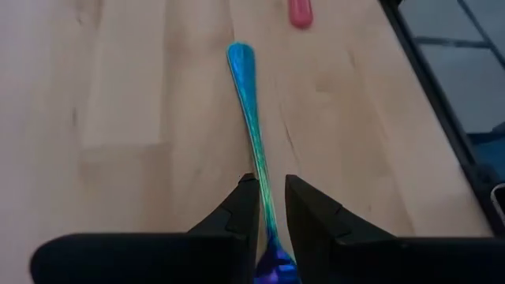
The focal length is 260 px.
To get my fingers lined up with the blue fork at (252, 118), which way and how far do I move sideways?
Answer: 0.012 m to the left
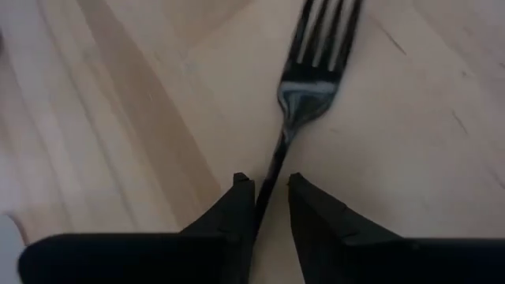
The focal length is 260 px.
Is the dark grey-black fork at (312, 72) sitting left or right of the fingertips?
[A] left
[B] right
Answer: [B]
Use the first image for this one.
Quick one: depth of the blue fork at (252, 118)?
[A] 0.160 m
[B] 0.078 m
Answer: [A]
